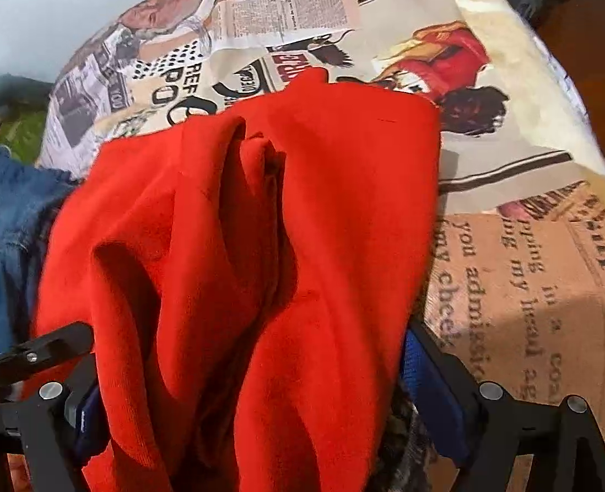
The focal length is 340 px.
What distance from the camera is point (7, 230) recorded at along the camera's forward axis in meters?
0.261

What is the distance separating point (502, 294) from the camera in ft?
0.362

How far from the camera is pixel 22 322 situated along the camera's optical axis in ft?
0.761

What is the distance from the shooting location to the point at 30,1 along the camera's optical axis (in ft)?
2.467

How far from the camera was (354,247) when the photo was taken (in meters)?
0.110

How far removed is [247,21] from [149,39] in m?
0.190

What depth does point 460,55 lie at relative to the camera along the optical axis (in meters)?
0.269

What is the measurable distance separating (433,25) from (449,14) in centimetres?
3.6

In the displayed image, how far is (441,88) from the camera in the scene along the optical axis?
261 millimetres

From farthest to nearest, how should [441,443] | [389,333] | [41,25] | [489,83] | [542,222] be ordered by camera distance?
[41,25]
[489,83]
[542,222]
[389,333]
[441,443]

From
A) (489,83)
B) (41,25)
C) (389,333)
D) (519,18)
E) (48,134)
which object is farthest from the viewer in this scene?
(41,25)

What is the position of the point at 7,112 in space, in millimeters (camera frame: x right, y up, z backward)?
(-1310, 597, -1001)

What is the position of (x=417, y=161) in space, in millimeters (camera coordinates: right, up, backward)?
(44, 31, -121)

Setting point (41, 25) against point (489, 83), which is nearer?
point (489, 83)

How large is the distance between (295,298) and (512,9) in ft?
1.506

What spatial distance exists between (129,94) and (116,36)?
16.5cm

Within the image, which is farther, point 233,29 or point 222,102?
point 233,29

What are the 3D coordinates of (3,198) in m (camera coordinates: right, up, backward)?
(-0.378, 0.057, -0.302)

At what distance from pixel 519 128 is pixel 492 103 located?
3.4 centimetres

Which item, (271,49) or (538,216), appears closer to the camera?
(538,216)

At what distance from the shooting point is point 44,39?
93.8 centimetres

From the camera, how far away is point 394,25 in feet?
1.060

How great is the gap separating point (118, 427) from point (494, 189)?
0.571ft
